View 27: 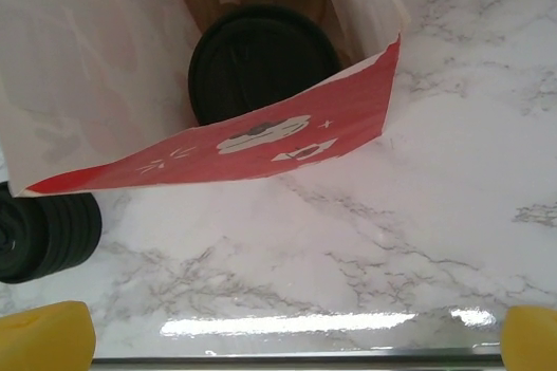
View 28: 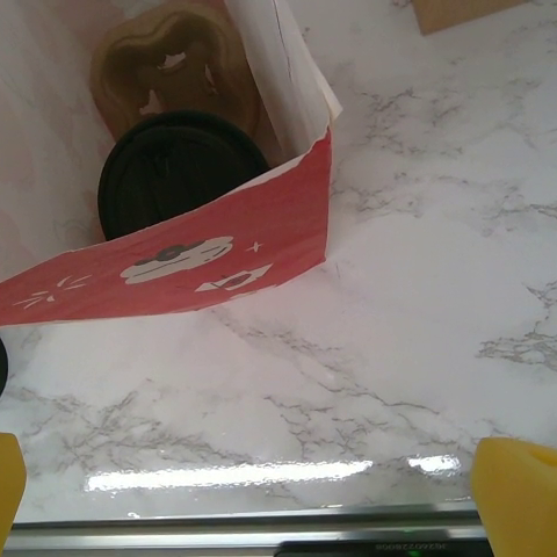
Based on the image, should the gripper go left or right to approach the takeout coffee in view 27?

Left.

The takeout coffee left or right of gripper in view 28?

Left.

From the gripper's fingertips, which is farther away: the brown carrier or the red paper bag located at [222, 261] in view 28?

The brown carrier.

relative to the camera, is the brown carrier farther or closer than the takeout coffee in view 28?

Farther.

